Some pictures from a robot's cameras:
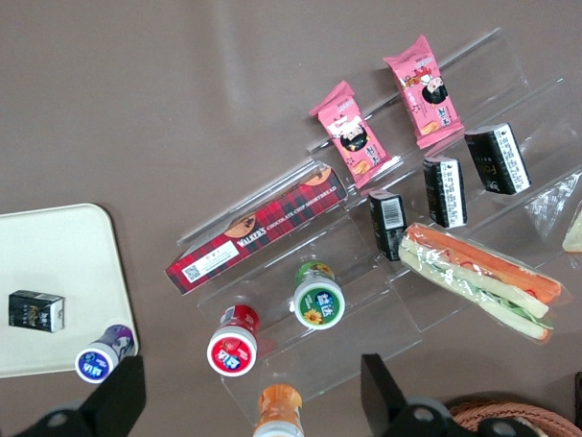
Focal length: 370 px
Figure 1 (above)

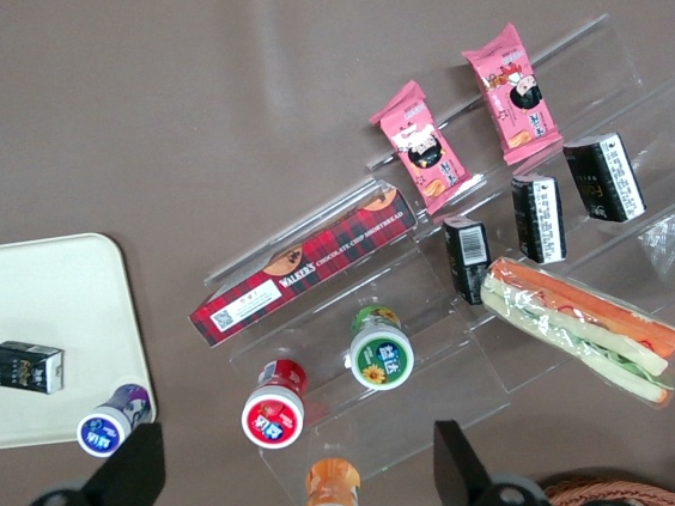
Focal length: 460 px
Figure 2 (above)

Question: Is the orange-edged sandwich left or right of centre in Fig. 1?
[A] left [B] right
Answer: [B] right

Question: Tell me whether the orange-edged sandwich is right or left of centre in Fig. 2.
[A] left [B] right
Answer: [B] right

